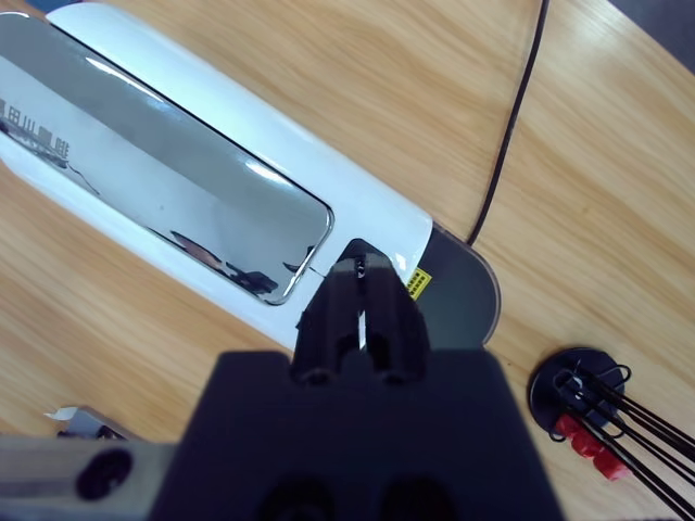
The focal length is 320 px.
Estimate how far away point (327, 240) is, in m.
0.134
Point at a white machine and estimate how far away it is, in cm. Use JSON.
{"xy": [122, 125], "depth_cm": 12.8}
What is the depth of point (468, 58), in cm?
32.5
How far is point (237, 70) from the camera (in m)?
0.326
